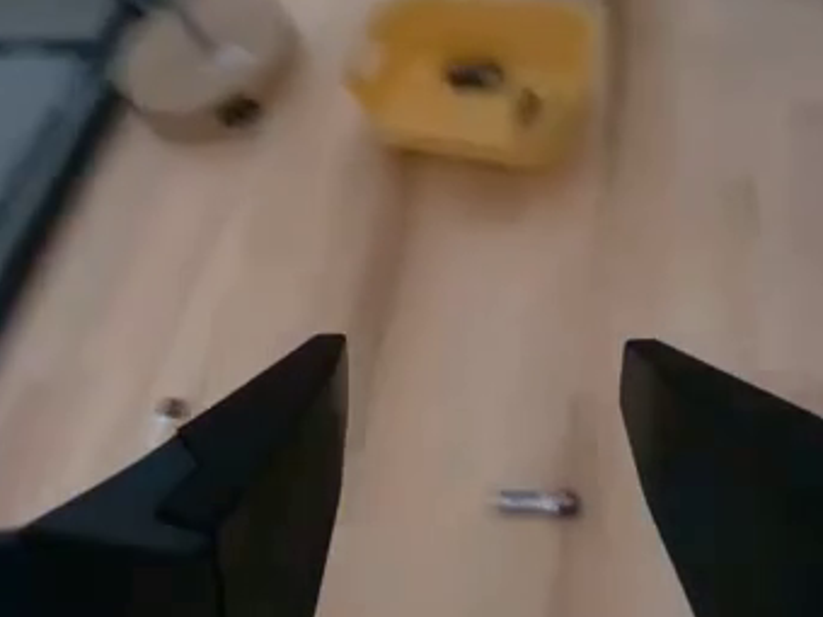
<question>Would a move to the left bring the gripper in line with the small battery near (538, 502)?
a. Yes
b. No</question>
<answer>b</answer>
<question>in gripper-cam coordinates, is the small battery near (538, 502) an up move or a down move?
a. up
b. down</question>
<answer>b</answer>
